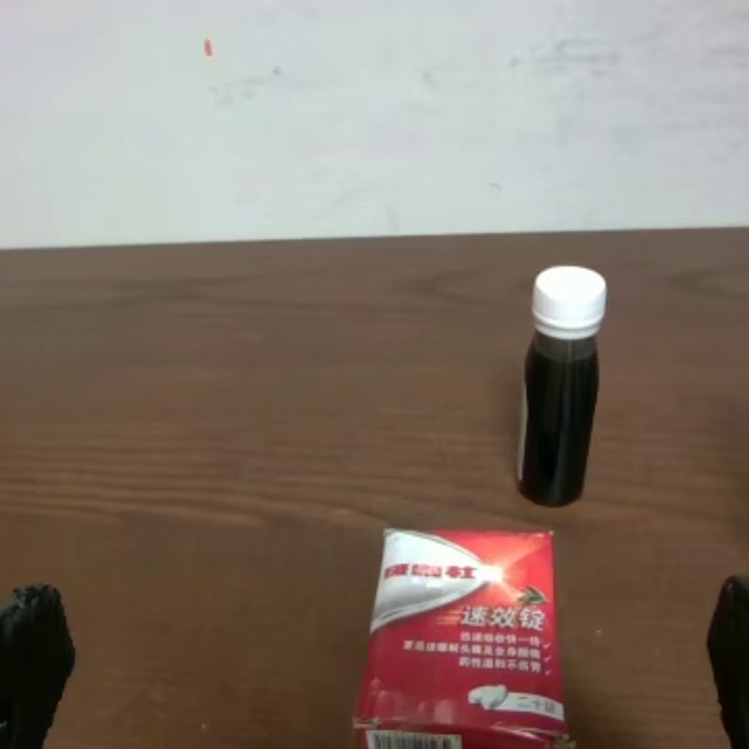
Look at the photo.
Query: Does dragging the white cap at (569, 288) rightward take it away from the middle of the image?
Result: yes
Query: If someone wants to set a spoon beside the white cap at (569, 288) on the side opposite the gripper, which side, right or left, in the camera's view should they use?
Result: right
